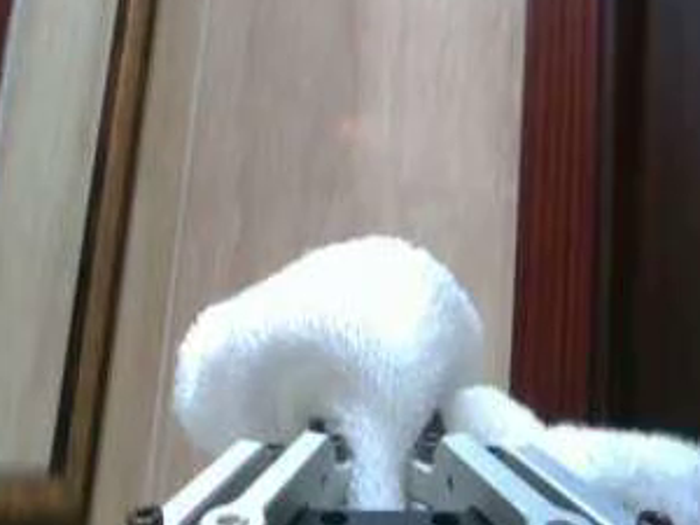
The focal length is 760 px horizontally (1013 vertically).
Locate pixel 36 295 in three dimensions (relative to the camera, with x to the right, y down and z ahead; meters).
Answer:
(-0.374, 0.028, 0.906)

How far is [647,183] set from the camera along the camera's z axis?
2.272 ft

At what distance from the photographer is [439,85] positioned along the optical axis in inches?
28.00

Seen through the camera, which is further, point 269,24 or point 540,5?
point 269,24

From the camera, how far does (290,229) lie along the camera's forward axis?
76.4cm

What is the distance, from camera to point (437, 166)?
2.297 ft

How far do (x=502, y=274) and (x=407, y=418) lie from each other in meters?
0.486

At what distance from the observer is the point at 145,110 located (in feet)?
2.538

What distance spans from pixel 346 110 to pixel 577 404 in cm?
31.1

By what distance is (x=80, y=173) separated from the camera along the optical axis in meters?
0.909

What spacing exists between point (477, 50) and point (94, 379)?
41.8 cm

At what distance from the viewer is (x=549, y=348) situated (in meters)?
0.598

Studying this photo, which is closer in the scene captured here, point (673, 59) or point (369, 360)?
point (369, 360)

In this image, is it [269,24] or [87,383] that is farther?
[269,24]

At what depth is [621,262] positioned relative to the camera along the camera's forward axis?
0.630 metres

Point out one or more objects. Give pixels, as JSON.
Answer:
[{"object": "white cloth", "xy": [348, 334]}]

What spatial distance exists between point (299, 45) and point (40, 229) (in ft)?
1.235

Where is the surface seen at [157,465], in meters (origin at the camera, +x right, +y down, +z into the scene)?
(-0.198, 0.155, 0.796)
